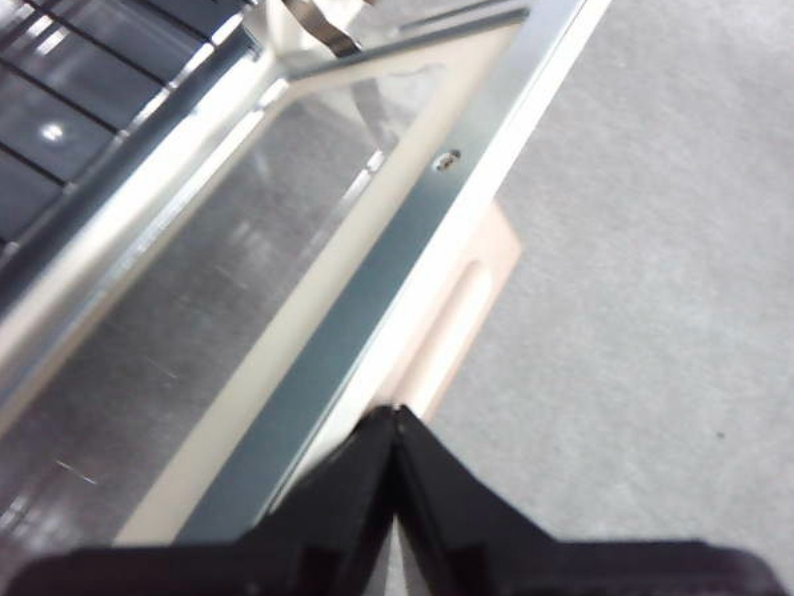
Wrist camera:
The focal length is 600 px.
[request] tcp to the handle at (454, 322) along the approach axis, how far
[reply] 4.5 cm
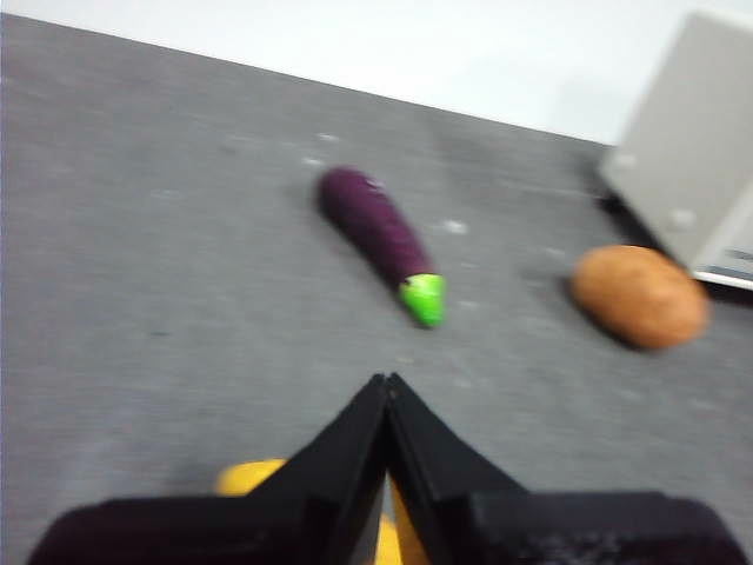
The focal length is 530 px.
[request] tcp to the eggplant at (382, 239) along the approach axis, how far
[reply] 24.3 cm
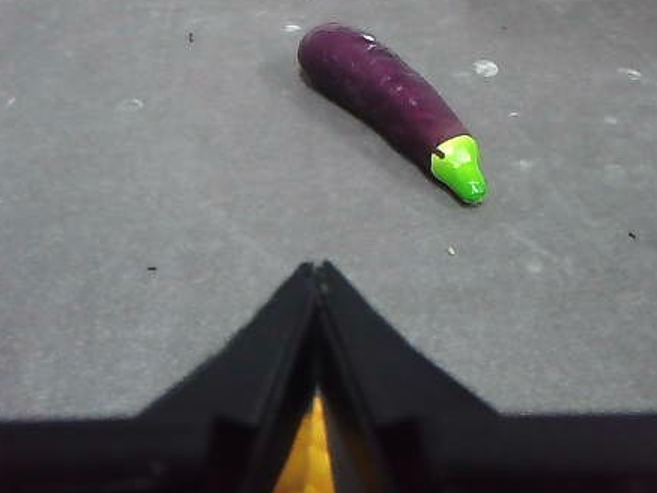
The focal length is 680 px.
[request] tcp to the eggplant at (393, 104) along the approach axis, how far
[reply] 24.5 cm
